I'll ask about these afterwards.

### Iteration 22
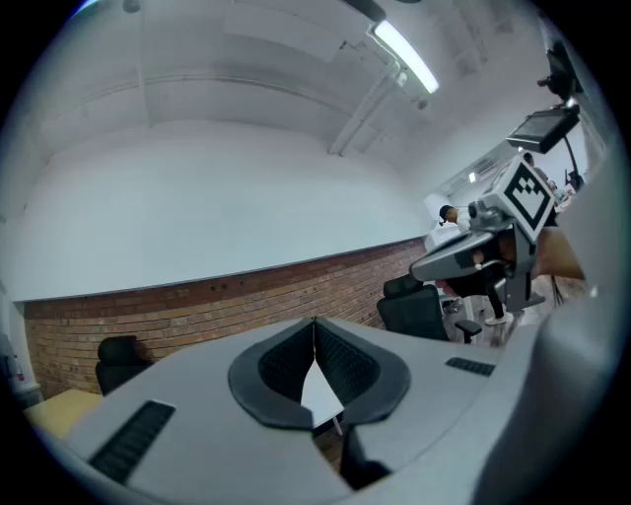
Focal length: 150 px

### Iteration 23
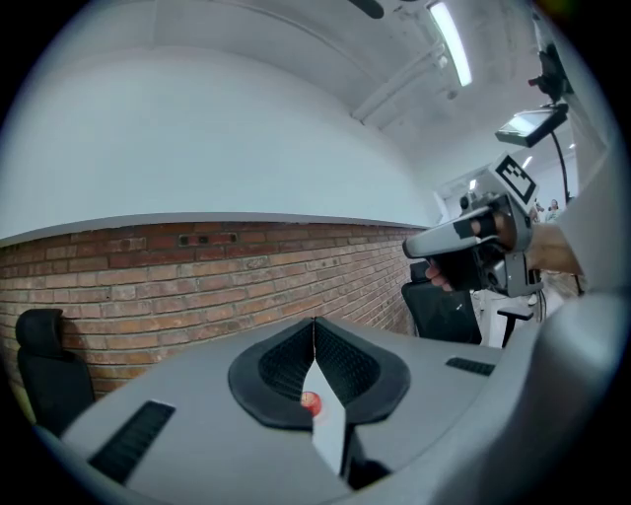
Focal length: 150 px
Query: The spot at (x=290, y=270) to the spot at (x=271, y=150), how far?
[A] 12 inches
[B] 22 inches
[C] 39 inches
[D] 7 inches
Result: B
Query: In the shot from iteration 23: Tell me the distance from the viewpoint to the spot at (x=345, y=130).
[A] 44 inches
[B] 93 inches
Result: A
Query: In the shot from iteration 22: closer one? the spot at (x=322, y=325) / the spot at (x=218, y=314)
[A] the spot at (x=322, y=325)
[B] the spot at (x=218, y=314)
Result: A
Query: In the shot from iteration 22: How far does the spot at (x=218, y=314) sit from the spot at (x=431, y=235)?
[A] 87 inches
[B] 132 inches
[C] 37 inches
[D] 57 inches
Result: B
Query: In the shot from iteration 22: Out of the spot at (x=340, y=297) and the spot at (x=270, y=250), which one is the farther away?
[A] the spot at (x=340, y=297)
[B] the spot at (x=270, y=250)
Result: A
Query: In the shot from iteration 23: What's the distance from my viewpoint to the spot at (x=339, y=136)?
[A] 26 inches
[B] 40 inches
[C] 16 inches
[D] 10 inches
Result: B
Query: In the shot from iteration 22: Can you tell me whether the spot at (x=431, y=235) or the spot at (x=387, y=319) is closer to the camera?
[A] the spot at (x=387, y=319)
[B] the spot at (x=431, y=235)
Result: A
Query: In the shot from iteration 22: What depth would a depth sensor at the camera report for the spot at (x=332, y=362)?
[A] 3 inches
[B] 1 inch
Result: A
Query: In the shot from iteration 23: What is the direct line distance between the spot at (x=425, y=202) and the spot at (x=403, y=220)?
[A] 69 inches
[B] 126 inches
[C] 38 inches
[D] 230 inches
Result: A
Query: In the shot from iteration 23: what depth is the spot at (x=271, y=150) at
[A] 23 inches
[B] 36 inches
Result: A
